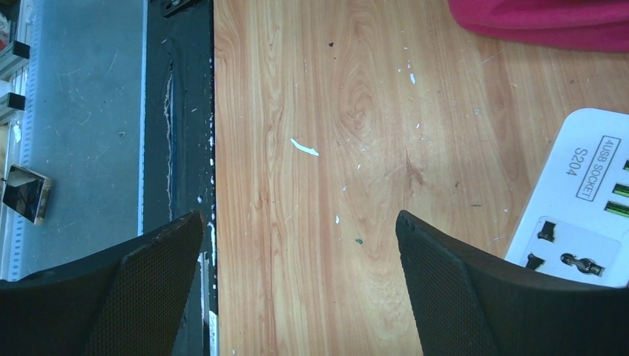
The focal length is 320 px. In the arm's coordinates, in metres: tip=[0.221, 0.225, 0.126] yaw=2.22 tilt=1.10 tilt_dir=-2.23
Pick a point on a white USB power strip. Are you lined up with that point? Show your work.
White USB power strip: at (570, 239)
Where the gripper would land if it went straight down: (371, 223)
Gap right in the picture ~ 0.116 m
Gap up in the picture ~ -0.010 m
Picture right, in the arm's axes = (cos(yaw), sin(yaw)) = (cos(2.22), sin(2.22)) = (-0.605, 0.797)
Picture up, in the arm's axes = (-sin(yaw), cos(yaw)) = (-0.797, -0.605)
Move = gap right * picture right + gap up * picture up = 0.116 * (-0.605, 0.797) + (-0.010) * (-0.797, -0.605) = (-0.062, 0.099) m
New position = tip + move = (0.221, 0.225) + (-0.062, 0.099) = (0.159, 0.324) m
Length of the move = sqrt((-0.062)**2 + 0.099**2) = 0.117 m
Lined up (within 0.02 m)? 0.117 >= 0.02, so no
